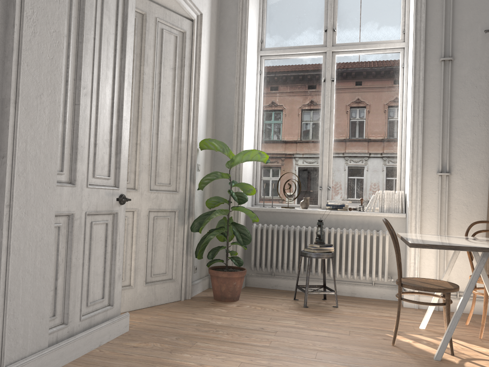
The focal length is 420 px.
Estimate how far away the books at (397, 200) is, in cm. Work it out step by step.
Edge pixels: (397, 191), (397, 212)
True size ≈ 23.9 cm
Size in the image = 212 - 191 = 21 px
Distance = focal length · true size / size in the image = 420 · 23.9 / 21 = 478.0 cm
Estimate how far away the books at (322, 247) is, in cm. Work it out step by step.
Edge pixels: (307, 247), (333, 247)
True size ≈ 26.9 cm
Size in the image = 333 - 307 = 26 px
Distance = focal length · true size / size in the image = 420 · 26.9 / 26 = 434.5 cm
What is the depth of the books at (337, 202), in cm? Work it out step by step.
Edge pixels: (326, 202), (351, 202)
True size ≈ 28.5 cm
Size in the image = 351 - 326 = 25 px
Distance = focal length · true size / size in the image = 420 · 28.5 / 25 = 478.8 cm
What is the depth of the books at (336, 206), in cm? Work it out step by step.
Edge pixels: (326, 205), (348, 205)
True size ≈ 25.7 cm
Size in the image = 348 - 326 = 22 px
Distance = focal length · true size / size in the image = 420 · 25.7 / 22 = 490.6 cm
